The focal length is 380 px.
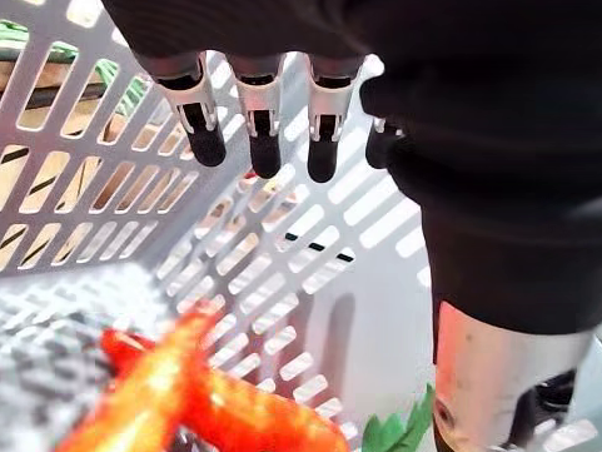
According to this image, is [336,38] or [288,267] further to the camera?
[288,267]

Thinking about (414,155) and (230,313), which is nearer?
(414,155)

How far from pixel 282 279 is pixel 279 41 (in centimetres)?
18.9

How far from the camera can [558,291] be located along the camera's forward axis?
0.253 feet

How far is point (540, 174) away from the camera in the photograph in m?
0.065

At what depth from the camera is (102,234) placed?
0.257 meters

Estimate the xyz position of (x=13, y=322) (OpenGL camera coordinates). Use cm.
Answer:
(-16.1, -5.4, -21.0)

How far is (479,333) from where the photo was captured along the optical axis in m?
0.091

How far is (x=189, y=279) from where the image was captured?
28.5cm

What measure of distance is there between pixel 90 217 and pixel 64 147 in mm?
62

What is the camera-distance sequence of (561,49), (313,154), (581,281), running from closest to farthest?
(561,49)
(581,281)
(313,154)

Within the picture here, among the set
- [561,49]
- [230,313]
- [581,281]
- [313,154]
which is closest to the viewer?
[561,49]

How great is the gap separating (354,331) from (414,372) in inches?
1.63

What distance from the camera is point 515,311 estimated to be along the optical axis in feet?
0.273

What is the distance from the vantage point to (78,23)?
0.486 feet

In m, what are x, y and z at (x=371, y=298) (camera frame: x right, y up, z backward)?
(0.042, -0.044, -0.221)

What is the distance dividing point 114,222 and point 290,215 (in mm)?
117

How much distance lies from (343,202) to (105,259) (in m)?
0.176

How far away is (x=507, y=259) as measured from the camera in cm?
7.7

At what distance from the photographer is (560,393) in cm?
9.4

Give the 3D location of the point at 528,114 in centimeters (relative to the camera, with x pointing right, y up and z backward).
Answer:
(3.3, 1.6, -5.7)

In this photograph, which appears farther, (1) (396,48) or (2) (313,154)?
(2) (313,154)

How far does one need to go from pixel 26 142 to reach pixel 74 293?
0.372 feet
